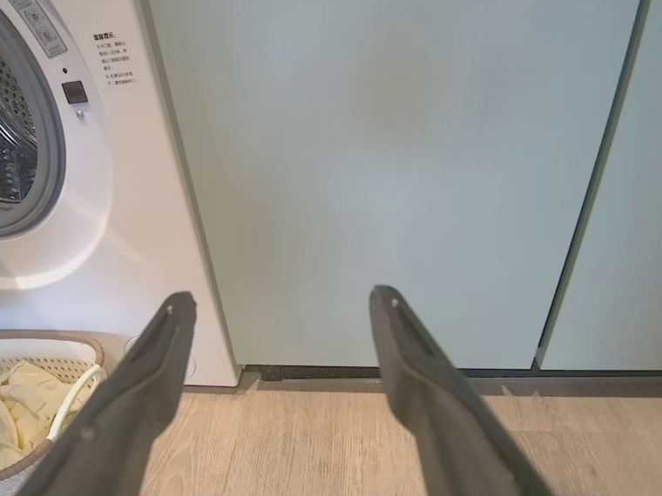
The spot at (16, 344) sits 59.6 centimeters from the camera.
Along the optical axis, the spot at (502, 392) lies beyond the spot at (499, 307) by 13.2 centimeters.
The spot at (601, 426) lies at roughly 63.1 centimeters from the camera.
